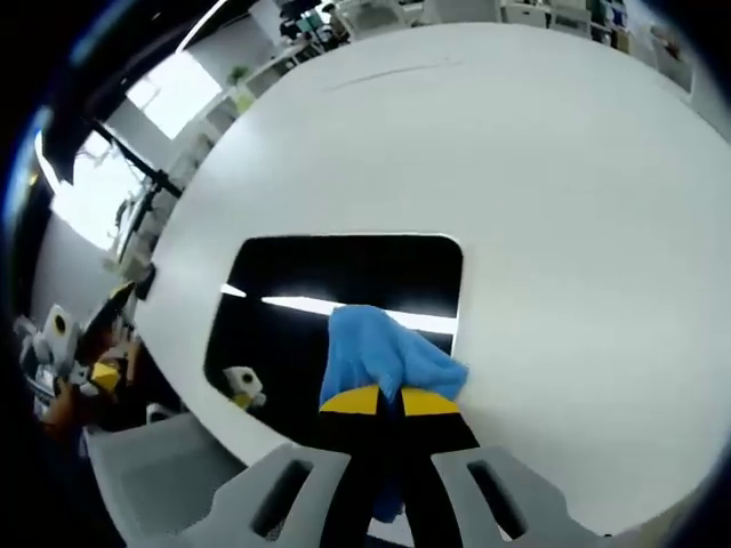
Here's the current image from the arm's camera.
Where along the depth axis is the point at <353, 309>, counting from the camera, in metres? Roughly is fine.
Approximately 0.13 m.
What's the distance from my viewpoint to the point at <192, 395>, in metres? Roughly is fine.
Somewhere near 0.19 m.
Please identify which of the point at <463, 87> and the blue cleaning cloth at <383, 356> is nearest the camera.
Pretty sure it's the blue cleaning cloth at <383, 356>.
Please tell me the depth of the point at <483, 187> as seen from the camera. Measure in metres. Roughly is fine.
0.16 m, roughly.
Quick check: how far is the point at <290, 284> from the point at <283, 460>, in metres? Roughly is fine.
Roughly 0.15 m in a straight line.
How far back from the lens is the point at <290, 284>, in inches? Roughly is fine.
The depth is 7 in.
